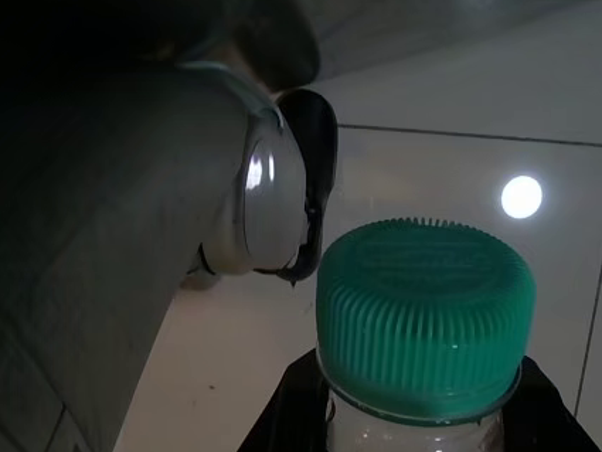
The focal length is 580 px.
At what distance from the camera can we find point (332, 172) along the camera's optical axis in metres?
0.576

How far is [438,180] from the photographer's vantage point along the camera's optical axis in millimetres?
598

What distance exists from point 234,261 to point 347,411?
22.3cm

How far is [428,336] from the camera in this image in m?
0.065

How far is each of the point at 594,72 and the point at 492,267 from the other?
586 mm

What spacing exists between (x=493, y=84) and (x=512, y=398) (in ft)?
1.825

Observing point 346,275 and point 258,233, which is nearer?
point 346,275

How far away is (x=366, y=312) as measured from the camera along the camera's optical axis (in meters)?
0.067

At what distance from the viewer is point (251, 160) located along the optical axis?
0.871 ft

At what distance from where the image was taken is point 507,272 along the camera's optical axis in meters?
0.070

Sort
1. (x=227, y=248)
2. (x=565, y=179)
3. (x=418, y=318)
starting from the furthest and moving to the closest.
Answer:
(x=565, y=179), (x=227, y=248), (x=418, y=318)

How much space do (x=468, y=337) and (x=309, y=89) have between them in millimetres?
543

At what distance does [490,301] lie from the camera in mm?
67

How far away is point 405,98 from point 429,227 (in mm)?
530

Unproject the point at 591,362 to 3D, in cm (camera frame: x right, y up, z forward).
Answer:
(31.9, -14.9, 59.3)

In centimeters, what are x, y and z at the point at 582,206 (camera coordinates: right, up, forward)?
(29.5, 2.1, 57.5)

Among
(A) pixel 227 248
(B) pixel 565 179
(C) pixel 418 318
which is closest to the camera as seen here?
(C) pixel 418 318

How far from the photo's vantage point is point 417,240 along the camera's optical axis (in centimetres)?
7.5

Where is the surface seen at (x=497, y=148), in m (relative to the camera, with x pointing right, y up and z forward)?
(0.206, 0.082, 0.585)

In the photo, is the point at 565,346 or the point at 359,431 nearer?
the point at 359,431

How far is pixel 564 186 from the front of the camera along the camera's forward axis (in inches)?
22.64

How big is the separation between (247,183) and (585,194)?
44.4 cm

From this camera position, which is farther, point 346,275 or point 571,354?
point 571,354
